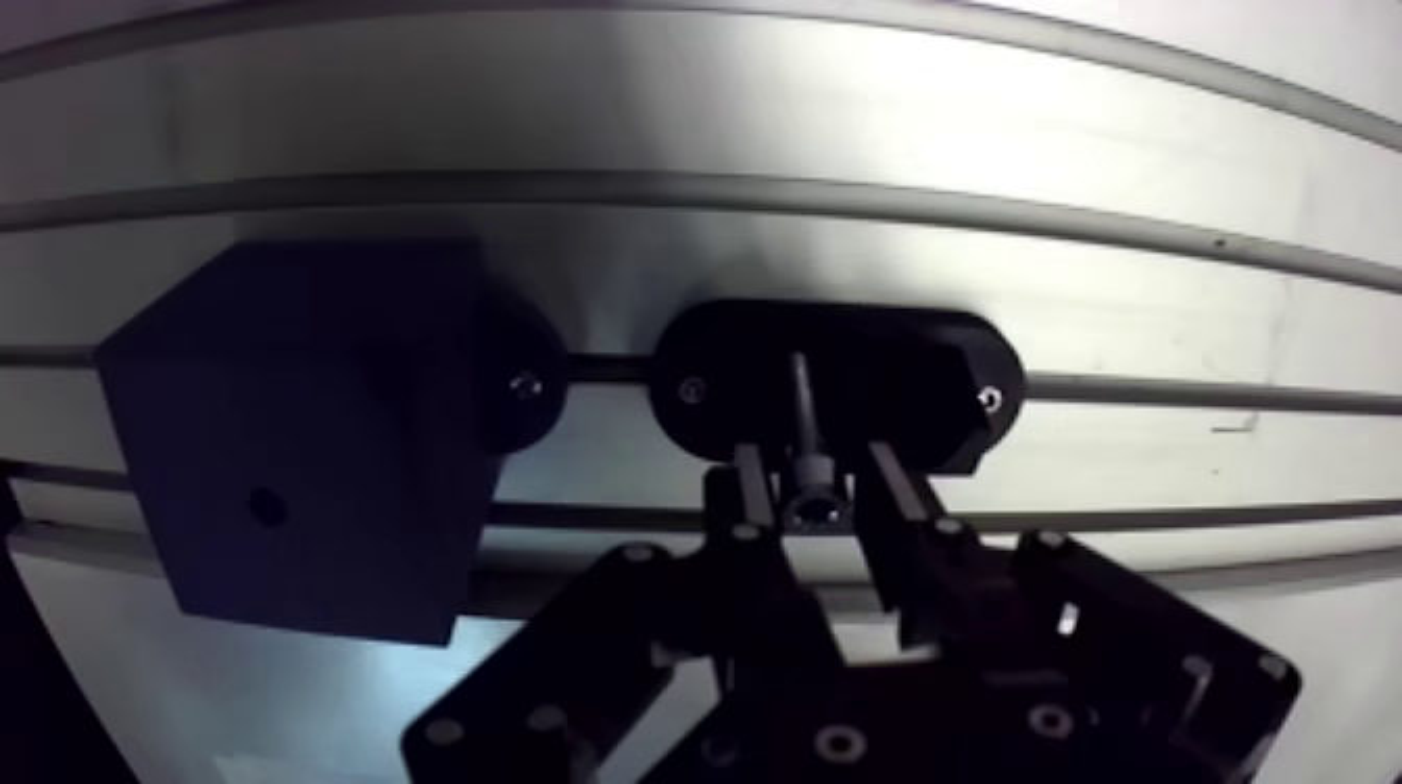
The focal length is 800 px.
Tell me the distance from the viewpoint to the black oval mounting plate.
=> The camera sees the black oval mounting plate at a depth of 0.195 metres.
